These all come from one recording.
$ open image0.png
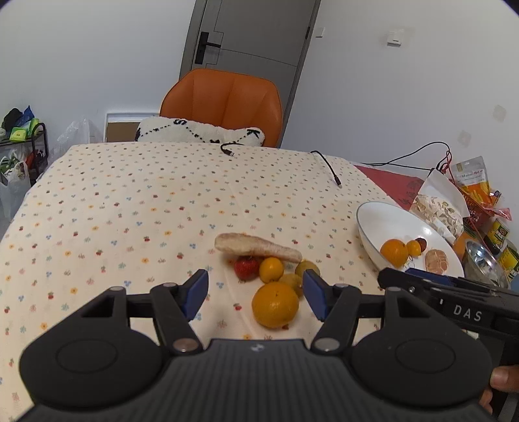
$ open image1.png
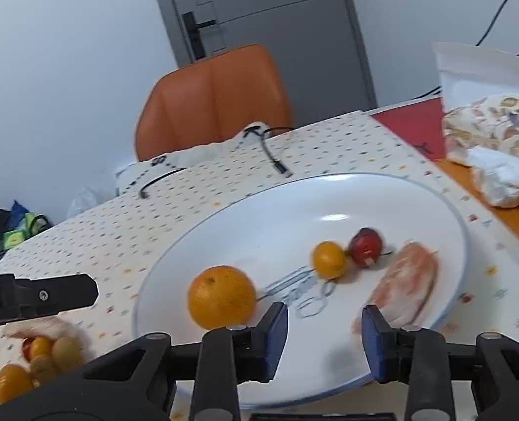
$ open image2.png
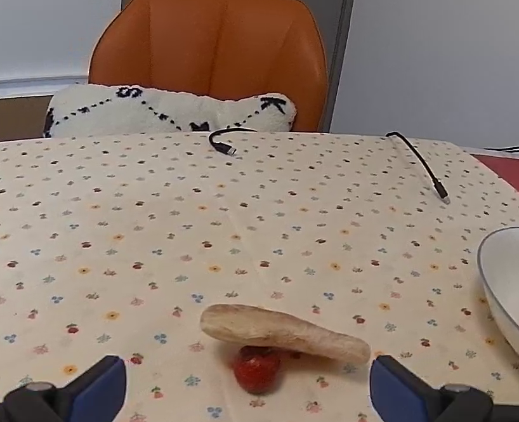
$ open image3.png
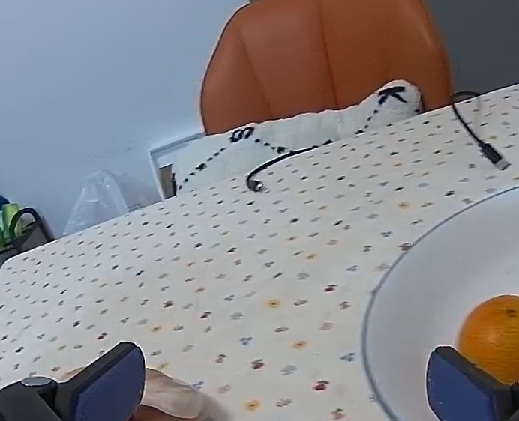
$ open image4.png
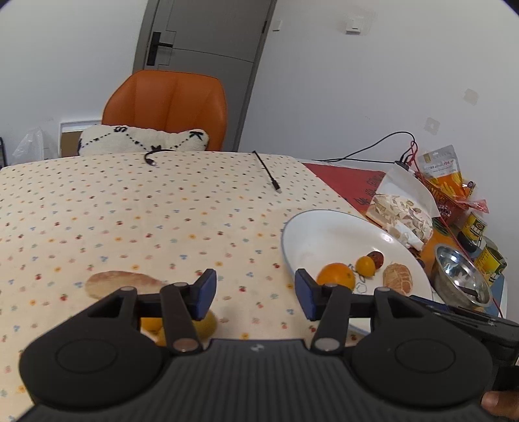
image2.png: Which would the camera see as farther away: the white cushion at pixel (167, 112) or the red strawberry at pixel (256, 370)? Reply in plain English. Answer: That's the white cushion.
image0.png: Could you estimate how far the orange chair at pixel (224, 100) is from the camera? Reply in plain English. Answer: The depth is 890 mm.
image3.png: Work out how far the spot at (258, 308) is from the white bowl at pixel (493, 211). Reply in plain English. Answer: Somewhere around 161 mm.
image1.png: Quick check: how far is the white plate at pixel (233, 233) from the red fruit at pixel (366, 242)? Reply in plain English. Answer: Just about 114 mm.
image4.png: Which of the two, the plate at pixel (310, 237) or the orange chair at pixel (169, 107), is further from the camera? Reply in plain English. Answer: Farther: the orange chair
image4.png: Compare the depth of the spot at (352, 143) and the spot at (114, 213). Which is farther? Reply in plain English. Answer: It's the spot at (352, 143).
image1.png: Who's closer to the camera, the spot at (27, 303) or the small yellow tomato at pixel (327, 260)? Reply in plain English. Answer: Going with the spot at (27, 303).
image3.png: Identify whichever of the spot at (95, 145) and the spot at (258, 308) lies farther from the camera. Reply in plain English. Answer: The spot at (95, 145) is the more distant one.
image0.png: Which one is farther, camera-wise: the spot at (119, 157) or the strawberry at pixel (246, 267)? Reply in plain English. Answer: The spot at (119, 157).
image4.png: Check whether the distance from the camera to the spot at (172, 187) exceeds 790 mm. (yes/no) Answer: No.
